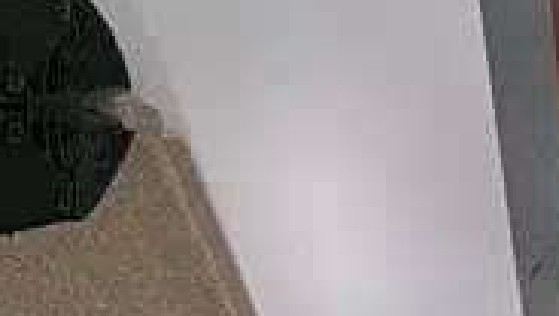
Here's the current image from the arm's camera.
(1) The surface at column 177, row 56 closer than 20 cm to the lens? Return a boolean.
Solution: False
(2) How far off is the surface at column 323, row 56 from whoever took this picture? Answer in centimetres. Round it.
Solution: It's roughly 31 cm from the lens.
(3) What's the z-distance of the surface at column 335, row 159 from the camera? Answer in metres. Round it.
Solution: Maybe 0.33 m.
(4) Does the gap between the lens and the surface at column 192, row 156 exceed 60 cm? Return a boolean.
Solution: False
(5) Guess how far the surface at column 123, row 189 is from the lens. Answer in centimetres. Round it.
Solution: It's 26 cm away.
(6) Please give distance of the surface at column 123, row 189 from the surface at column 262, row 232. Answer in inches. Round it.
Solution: Close to 3 in.
